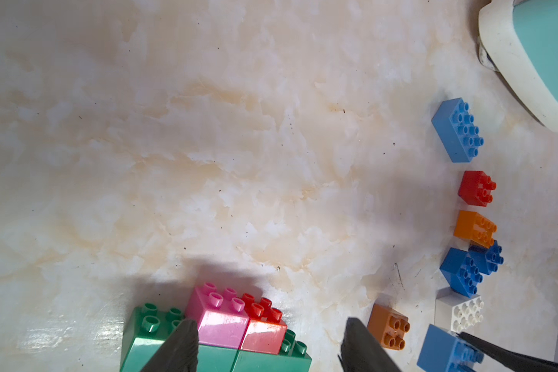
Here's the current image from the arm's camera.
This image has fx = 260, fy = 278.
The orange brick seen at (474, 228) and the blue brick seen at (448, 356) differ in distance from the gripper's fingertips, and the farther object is the orange brick.
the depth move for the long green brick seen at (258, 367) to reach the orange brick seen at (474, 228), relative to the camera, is farther
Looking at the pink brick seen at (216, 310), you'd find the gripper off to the right in this shot.
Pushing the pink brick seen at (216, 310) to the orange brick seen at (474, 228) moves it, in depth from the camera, farther
